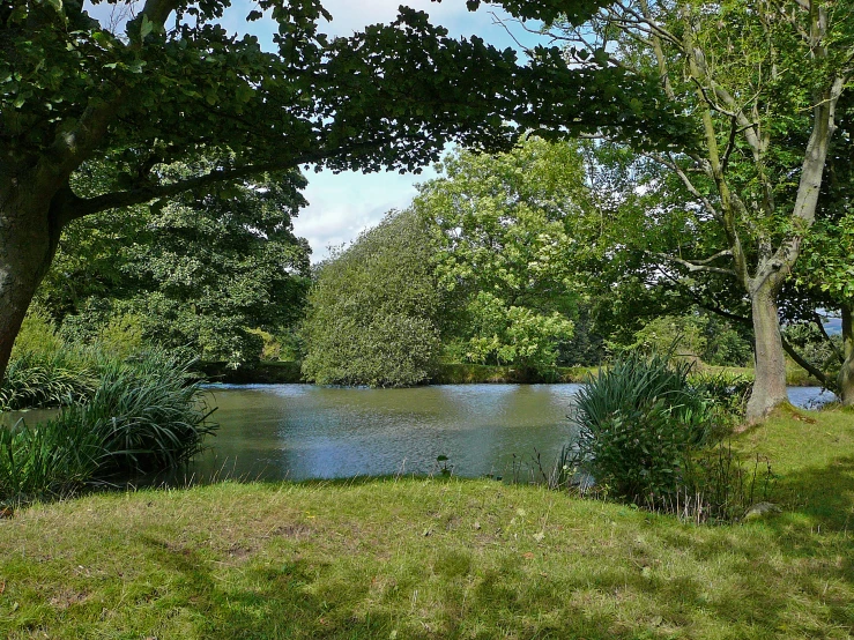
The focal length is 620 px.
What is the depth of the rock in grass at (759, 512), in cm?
529.7
